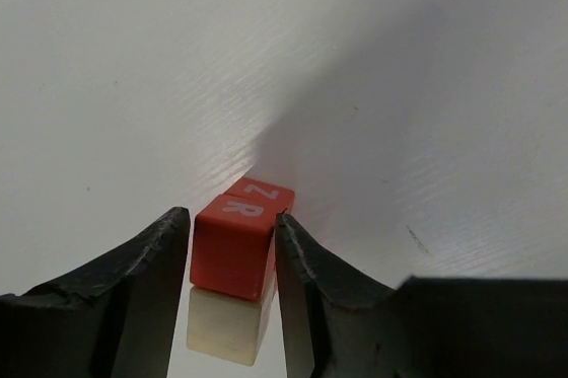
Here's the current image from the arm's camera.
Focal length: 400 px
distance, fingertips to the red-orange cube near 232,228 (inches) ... 0.2
